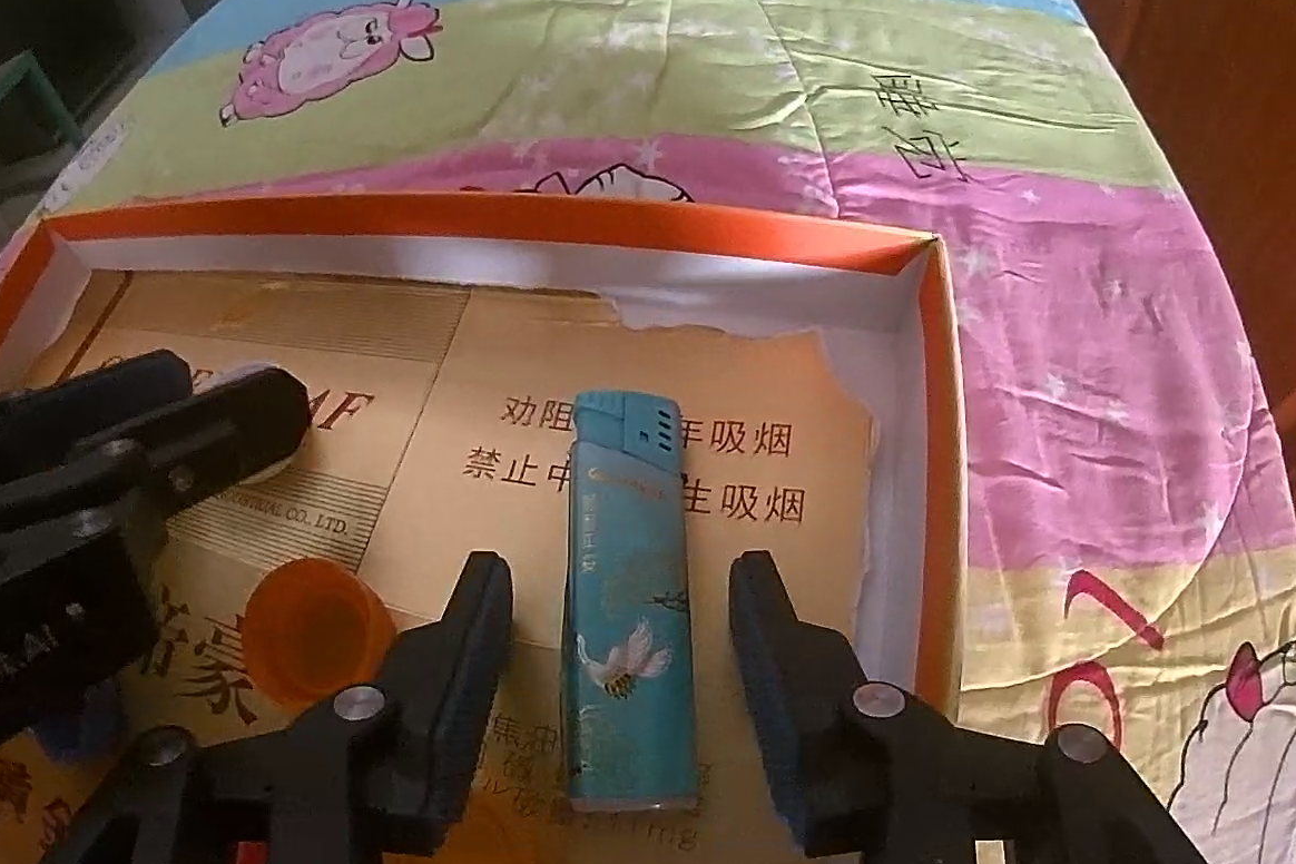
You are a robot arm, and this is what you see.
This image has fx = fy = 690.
Q: Width of the teal lighter please. [cm]
A: approximately 2.1 cm
Q: Find which of the teal lighter and the colourful cartoon cloth lies farther from the camera.
A: the colourful cartoon cloth
